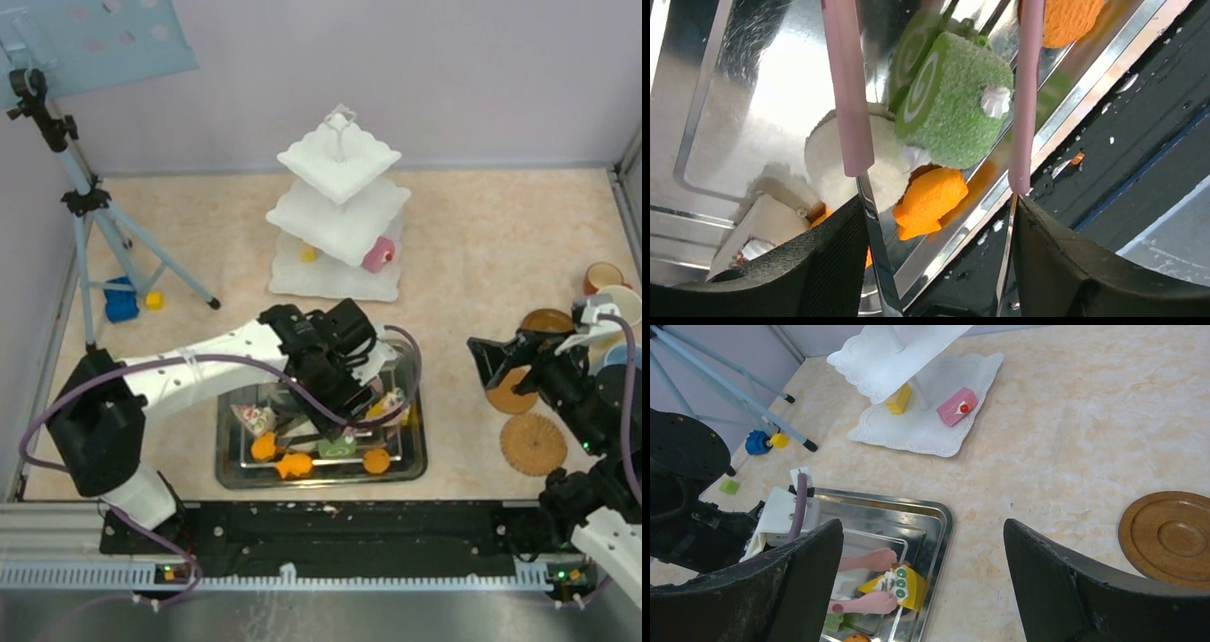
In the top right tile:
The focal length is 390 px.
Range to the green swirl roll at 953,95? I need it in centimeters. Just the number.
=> 15.4
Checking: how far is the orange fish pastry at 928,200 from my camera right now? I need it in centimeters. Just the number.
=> 22.1
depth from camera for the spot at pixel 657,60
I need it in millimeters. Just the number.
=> 170
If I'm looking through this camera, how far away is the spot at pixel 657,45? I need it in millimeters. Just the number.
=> 166
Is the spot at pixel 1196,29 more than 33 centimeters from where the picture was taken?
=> no
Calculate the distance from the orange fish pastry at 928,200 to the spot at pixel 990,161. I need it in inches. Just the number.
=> 1.8
